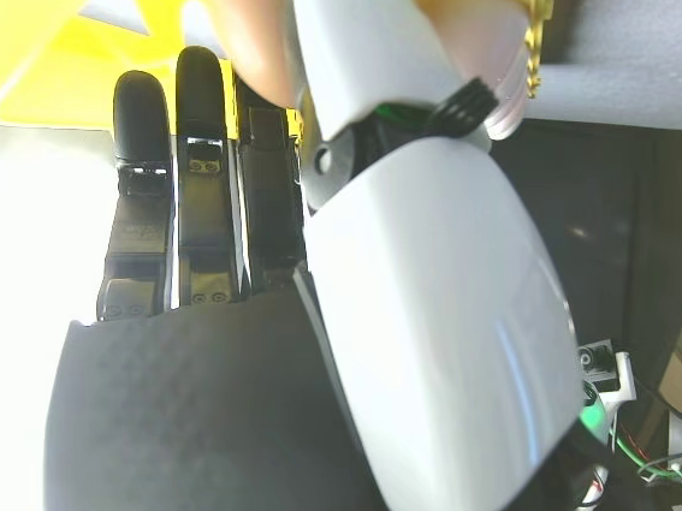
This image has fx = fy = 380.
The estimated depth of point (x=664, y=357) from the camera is 81 cm.
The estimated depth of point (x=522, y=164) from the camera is 68 cm.
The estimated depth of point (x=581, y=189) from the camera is 69 cm.
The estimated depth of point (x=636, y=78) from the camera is 28 cm.
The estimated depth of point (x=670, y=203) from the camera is 71 cm.
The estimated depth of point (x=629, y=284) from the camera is 76 cm.
